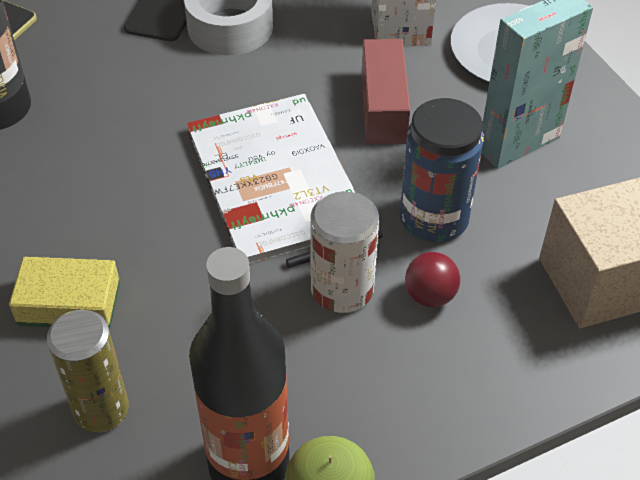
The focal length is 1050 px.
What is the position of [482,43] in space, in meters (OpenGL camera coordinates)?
(0.208, 0.252, -1.340)

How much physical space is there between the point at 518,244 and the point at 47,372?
20.15 inches

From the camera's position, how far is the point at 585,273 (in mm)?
1022

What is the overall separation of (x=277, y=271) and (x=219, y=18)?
371 millimetres

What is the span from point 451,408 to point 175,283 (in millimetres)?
317

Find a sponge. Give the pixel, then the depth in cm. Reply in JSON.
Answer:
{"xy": [63, 289], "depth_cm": 105.1}

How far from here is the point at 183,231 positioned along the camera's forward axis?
1.147 m

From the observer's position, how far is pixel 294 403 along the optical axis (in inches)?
39.84

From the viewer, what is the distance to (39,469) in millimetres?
967

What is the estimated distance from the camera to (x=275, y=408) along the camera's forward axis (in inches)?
33.44

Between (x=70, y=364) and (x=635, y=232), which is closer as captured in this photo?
(x=70, y=364)

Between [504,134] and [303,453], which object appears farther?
[504,134]

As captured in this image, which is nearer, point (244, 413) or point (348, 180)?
point (244, 413)

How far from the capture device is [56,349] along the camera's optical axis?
89.2 cm

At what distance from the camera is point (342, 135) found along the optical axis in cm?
124.1

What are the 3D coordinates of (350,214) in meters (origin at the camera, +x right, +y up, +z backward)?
(0.029, 0.024, -1.003)

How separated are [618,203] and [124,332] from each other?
514 millimetres

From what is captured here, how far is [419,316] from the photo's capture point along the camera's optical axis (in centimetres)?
107.7
